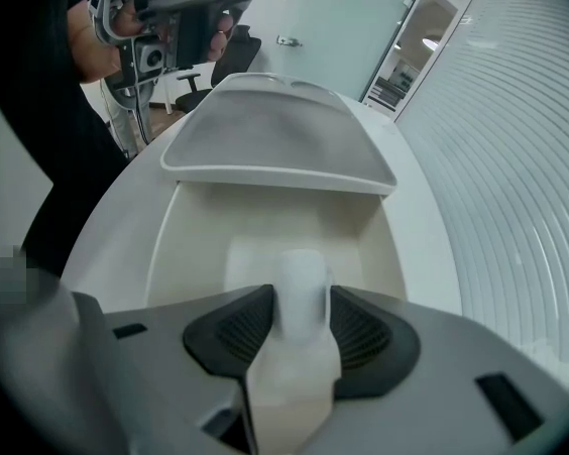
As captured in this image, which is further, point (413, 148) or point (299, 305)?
point (413, 148)

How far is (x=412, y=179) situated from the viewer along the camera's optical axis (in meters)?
0.300

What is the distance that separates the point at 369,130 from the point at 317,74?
1.312 meters

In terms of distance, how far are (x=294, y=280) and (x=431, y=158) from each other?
0.543 m

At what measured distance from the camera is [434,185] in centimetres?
30.4

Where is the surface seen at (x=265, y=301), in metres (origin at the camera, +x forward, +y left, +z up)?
(0.096, 0.013, -0.048)

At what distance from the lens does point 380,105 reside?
1143 mm

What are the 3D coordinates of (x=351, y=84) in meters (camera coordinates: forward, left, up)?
(0.989, -0.605, 1.339)

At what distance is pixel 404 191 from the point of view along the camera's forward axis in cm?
27.1

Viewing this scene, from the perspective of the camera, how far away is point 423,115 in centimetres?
33.2

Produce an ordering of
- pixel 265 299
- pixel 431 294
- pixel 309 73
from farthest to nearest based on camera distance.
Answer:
pixel 309 73 > pixel 431 294 > pixel 265 299

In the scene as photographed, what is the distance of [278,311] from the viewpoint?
10.1 cm

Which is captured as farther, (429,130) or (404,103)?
(404,103)

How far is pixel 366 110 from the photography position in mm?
445

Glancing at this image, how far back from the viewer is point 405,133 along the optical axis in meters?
0.433

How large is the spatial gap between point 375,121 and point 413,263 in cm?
50.2

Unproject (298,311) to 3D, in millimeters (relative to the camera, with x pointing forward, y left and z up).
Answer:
(98, -8, -58)

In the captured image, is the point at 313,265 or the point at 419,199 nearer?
the point at 313,265

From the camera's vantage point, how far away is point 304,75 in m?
1.040

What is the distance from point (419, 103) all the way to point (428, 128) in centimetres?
15.7

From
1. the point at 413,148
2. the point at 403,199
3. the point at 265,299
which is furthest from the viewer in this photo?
the point at 413,148

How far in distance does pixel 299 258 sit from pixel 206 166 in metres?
0.086

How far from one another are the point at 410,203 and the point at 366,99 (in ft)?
5.421
